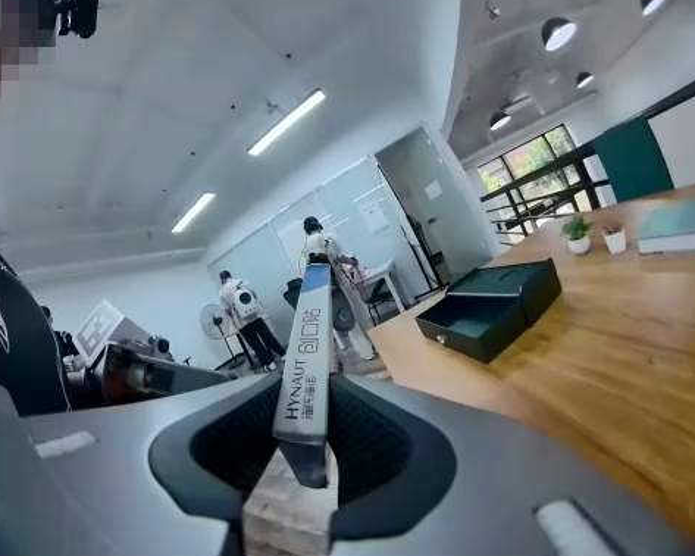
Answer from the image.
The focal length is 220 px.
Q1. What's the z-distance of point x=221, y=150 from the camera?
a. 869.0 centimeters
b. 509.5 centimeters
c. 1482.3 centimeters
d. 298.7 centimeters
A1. d

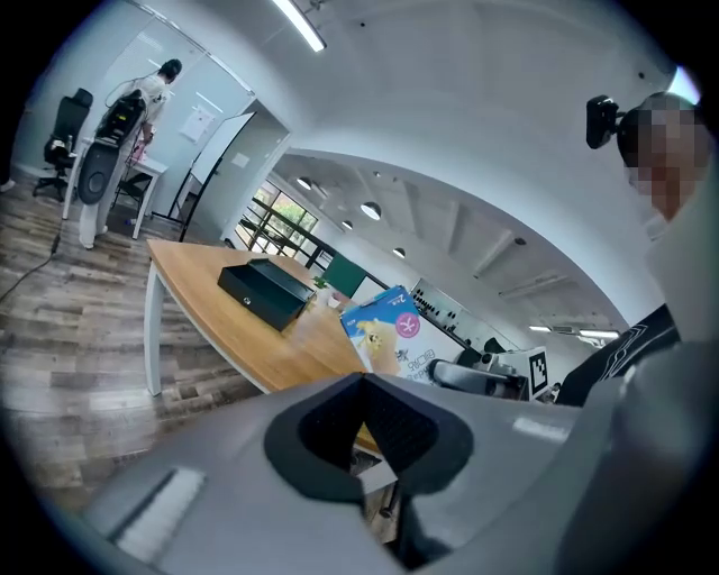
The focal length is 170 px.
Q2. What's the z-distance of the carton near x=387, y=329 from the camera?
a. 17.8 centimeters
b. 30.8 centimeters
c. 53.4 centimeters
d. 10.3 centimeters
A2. a

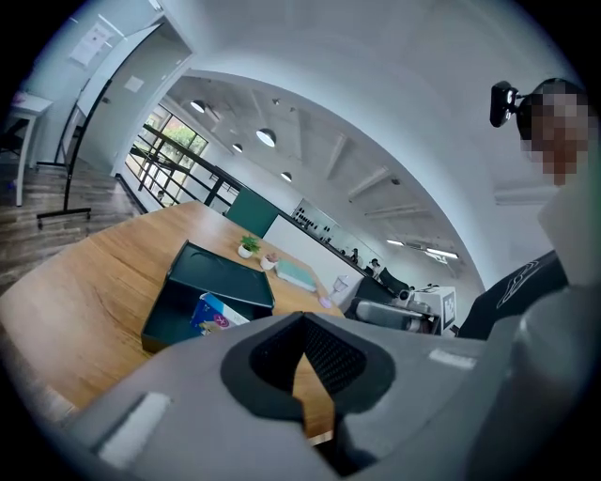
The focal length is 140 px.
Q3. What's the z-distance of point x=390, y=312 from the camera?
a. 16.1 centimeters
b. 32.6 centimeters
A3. a

